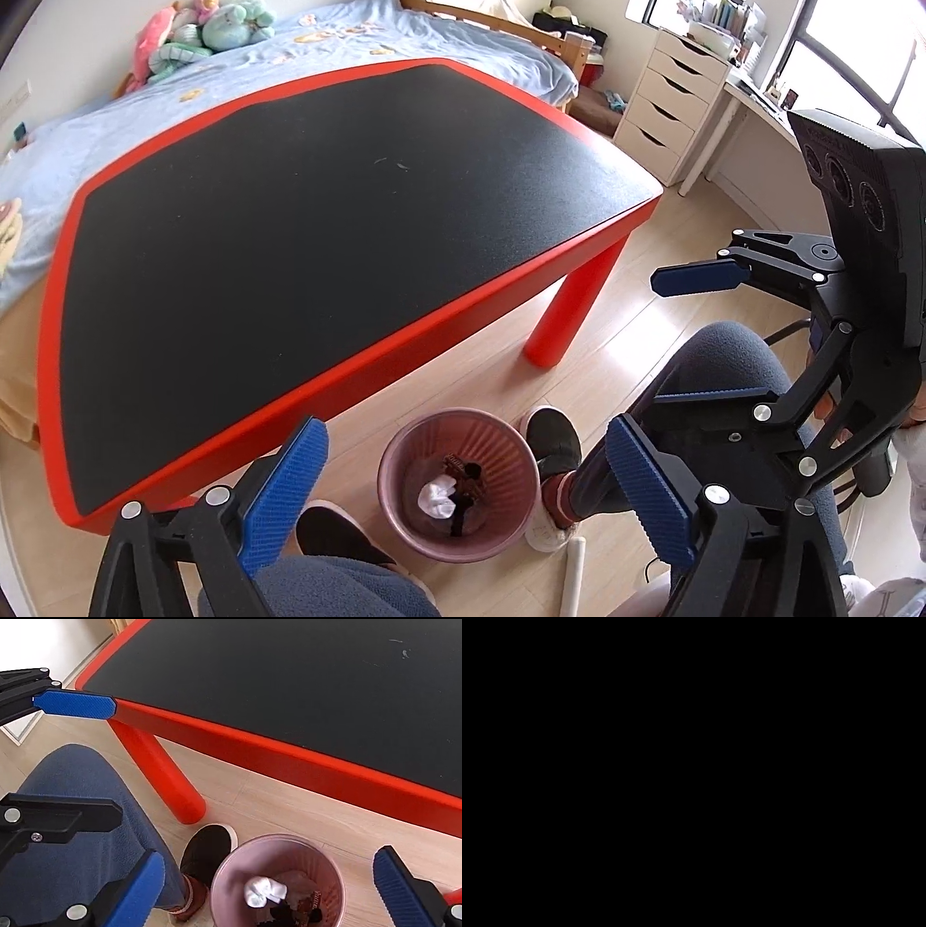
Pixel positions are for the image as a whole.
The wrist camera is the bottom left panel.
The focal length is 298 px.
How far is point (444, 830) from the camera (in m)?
0.210
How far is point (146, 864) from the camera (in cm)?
9.6
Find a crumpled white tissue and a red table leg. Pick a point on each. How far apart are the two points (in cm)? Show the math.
Crumpled white tissue: pixel (264, 891), depth: about 49.6 cm
Red table leg: pixel (163, 775), depth: about 57.8 cm
Offset across the image: about 28.8 cm
Depth offset = 57.8 - 49.6 = 8.2 cm
Straight-line distance = sqrt(offset across the image^2 + depth offset^2) = sqrt(28.8^2 + 8.2^2) = 29.9 cm
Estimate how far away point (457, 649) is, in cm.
27.2
